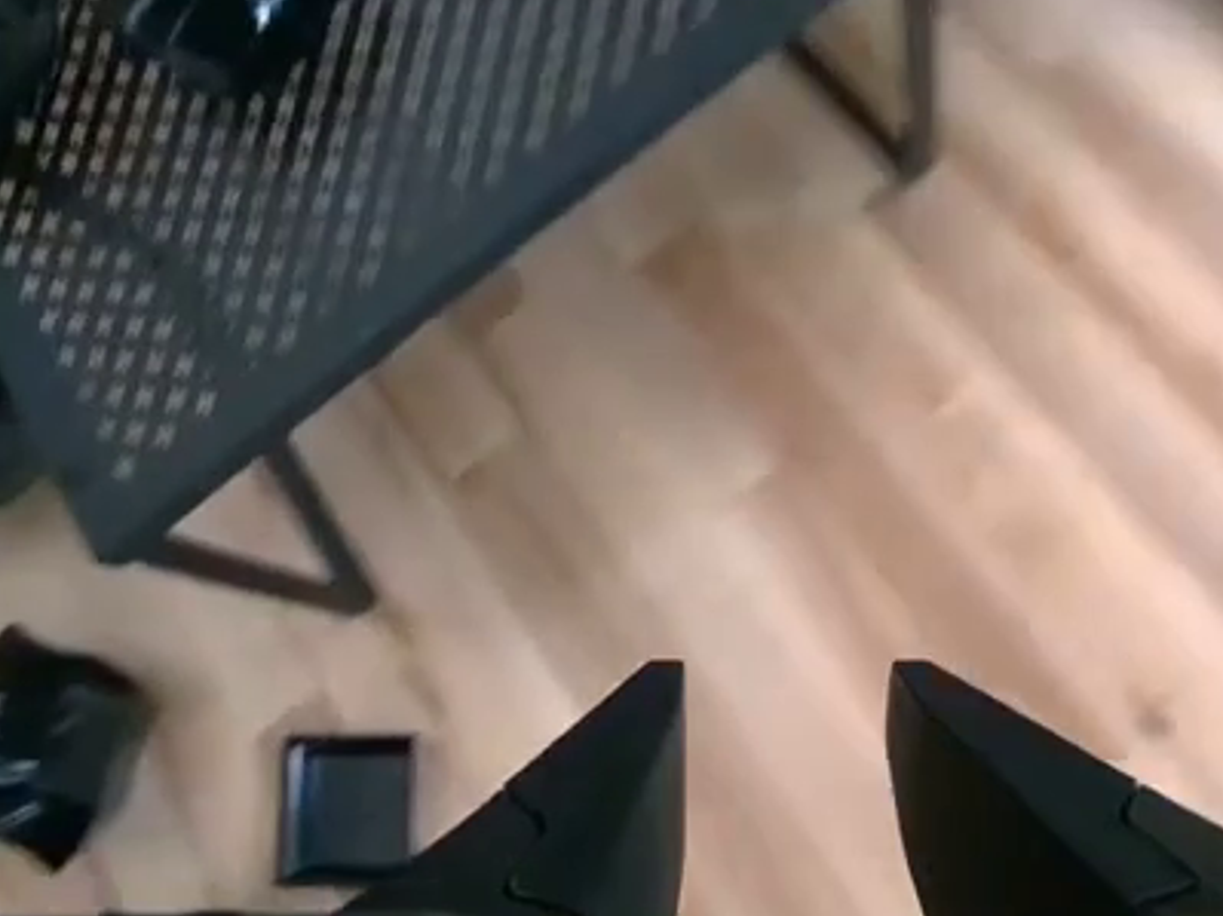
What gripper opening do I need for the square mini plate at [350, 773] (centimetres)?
My estimate is 5.4 centimetres.
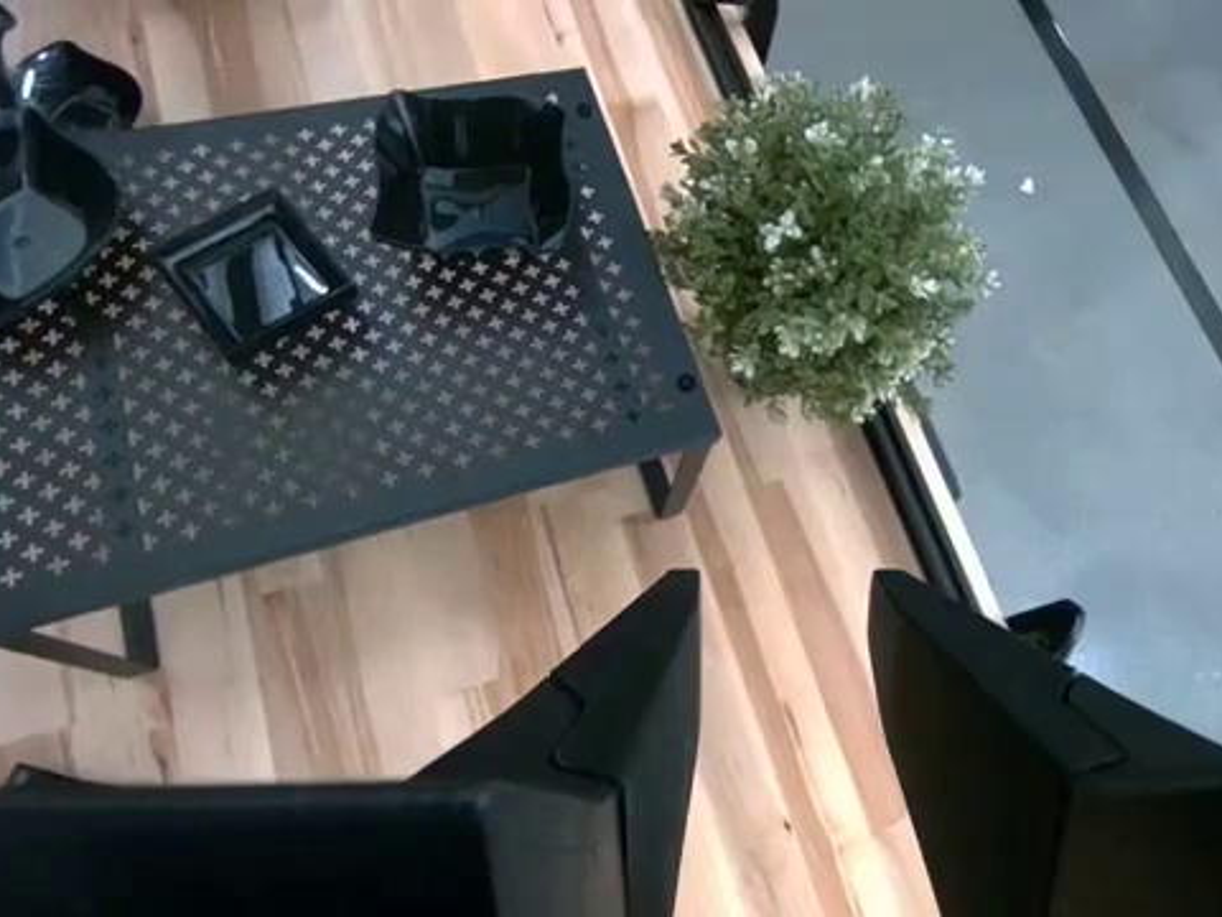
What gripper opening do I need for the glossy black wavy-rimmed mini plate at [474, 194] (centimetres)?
My estimate is 8.8 centimetres.
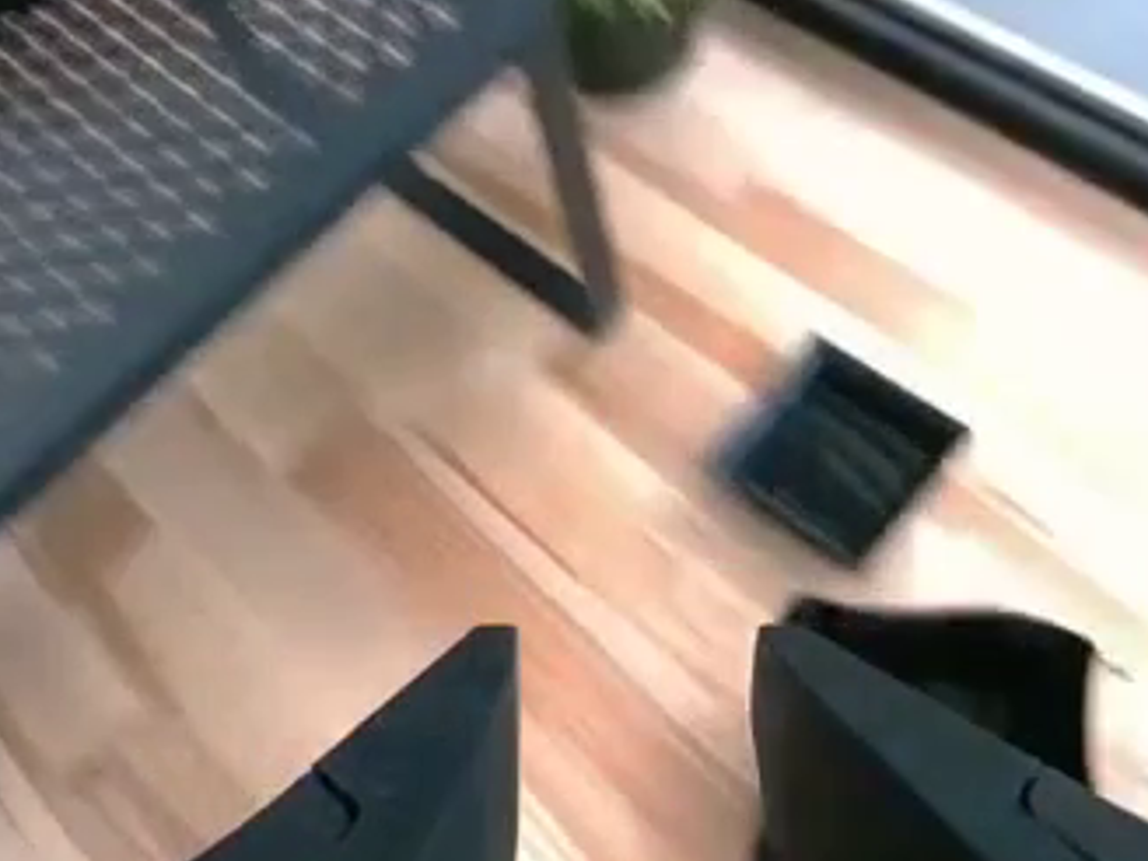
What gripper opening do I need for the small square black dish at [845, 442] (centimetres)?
My estimate is 5.7 centimetres.
